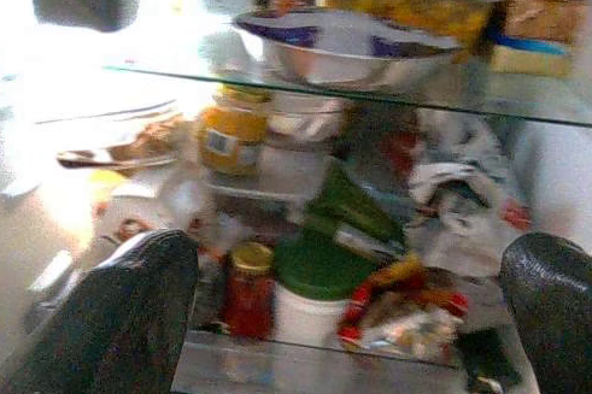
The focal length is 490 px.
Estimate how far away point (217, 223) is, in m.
0.46
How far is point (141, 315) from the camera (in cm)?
6.9
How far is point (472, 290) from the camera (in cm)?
43.8
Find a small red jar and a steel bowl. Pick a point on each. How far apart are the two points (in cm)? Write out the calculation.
Small red jar: at (248, 287), depth ≈ 45.8 cm
Steel bowl: at (330, 66), depth ≈ 30.5 cm
Offset across the image ≈ 17.3 cm
Depth offset = 45.8 - 30.5 = 15.3 cm
Straight-line distance = √(offset across the image² + depth offset²) = √(17.3² + 15.3²) = 23.1 cm
